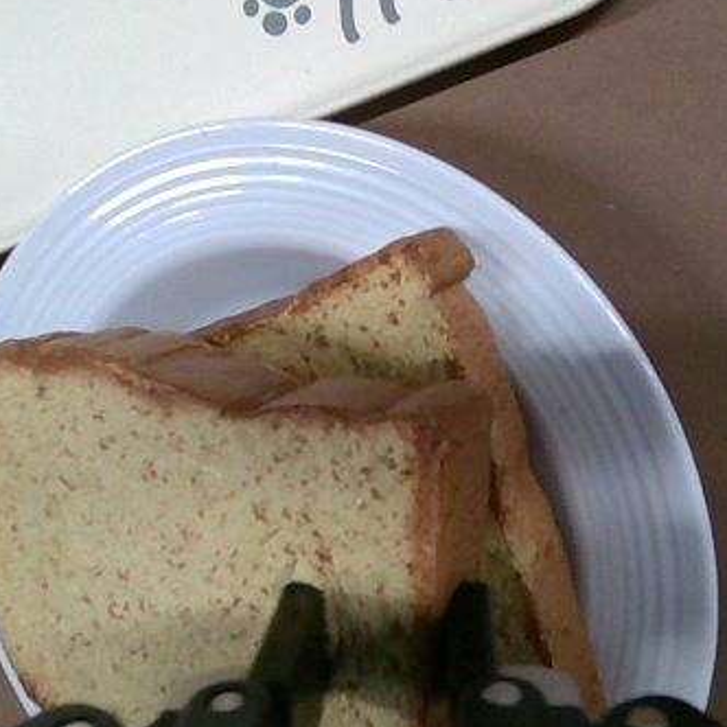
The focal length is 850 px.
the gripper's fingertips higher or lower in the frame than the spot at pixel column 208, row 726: higher
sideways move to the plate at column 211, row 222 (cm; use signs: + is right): -4.7
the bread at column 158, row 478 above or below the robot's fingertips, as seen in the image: above
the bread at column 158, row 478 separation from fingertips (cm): 5.3
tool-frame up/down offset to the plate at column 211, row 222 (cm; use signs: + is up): +7.8
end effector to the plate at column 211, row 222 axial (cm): 5.8
